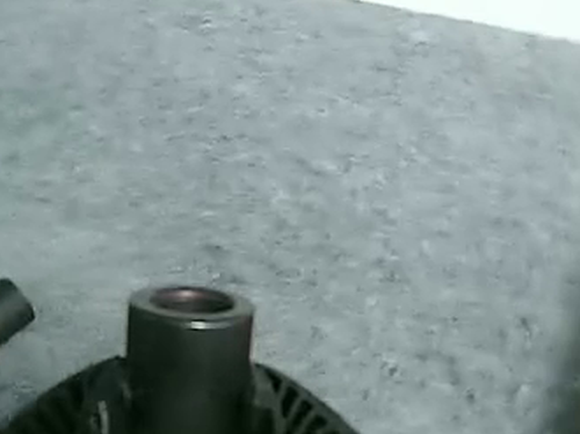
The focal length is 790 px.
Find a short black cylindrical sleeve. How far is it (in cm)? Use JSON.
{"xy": [181, 417], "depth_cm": 11.4}
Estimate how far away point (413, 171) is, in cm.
33.4
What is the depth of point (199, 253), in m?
0.293
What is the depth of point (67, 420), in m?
0.108
